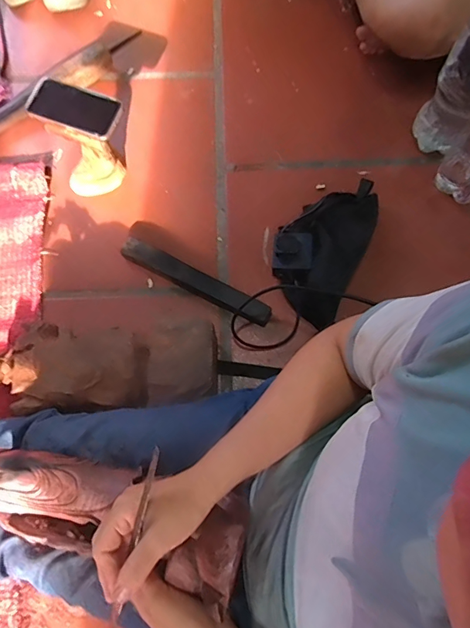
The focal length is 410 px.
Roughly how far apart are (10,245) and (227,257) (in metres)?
0.420

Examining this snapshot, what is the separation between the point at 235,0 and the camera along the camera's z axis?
37.16 inches

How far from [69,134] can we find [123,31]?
1.444ft

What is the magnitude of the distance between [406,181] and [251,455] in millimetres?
671

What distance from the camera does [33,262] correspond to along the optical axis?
783mm

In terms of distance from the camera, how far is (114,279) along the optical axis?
79.0 centimetres

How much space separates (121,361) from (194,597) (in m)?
0.348

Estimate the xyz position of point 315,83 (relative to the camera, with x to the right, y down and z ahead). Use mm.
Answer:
(173, -495, 874)

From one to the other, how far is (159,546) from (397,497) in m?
0.204

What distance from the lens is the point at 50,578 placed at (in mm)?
493

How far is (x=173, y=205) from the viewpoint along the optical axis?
815 millimetres

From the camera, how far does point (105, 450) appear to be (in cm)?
53.2

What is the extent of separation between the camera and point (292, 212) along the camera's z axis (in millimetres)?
807

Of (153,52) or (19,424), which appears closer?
(19,424)

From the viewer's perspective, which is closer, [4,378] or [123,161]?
[4,378]

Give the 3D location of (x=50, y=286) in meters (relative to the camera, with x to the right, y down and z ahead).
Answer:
(-0.352, -0.053, 0.777)

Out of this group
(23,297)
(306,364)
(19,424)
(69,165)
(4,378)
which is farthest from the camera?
(69,165)

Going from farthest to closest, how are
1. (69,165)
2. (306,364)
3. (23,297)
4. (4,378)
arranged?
(69,165) > (23,297) > (4,378) > (306,364)

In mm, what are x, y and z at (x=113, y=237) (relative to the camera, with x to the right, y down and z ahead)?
(-240, -150, 805)

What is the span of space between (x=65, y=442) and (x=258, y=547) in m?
0.282

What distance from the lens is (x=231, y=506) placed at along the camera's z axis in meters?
0.432

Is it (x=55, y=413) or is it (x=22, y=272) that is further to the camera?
(x=22, y=272)

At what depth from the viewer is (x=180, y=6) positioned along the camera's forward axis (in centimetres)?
94.7
